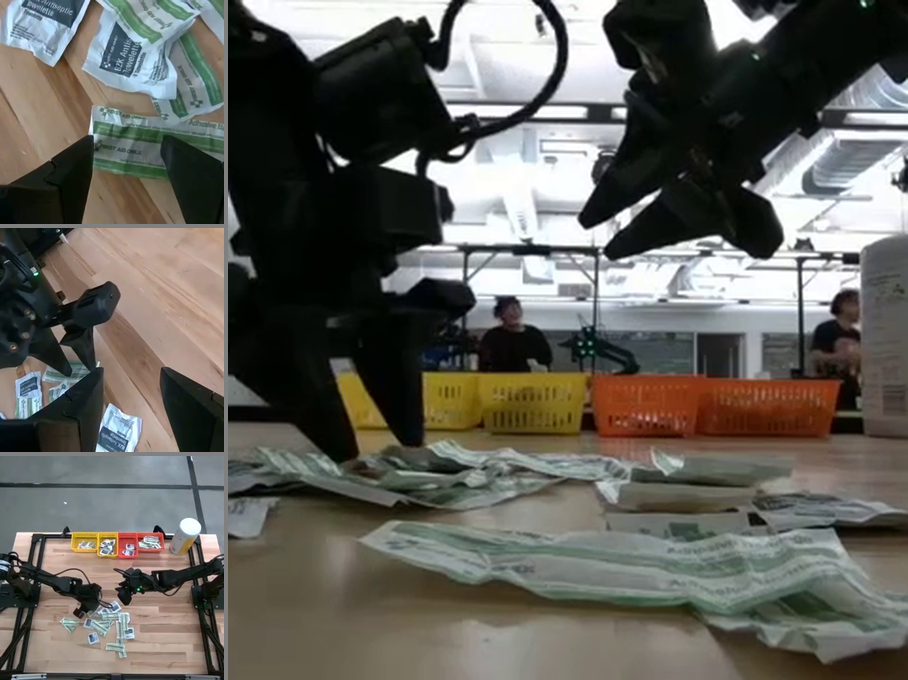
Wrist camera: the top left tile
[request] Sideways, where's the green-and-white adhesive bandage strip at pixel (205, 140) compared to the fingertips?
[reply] Right by 38 mm
